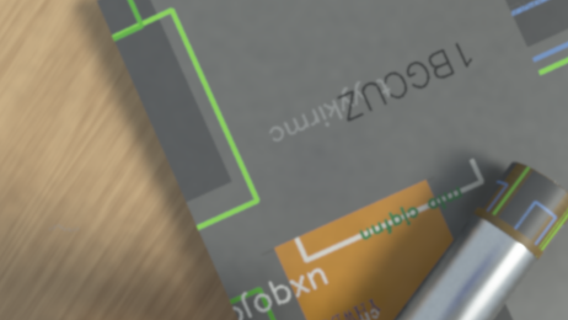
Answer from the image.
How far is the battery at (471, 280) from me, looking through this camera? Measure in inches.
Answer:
The depth is 5.7 in.
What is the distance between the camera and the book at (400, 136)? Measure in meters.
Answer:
About 0.165 m from the camera.
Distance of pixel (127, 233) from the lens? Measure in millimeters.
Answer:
It's about 180 mm away.
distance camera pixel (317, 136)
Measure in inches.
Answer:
That's 6.5 in.
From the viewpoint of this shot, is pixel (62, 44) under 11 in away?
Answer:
yes
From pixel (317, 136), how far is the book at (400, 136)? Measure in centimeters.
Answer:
It's about 2.1 cm.
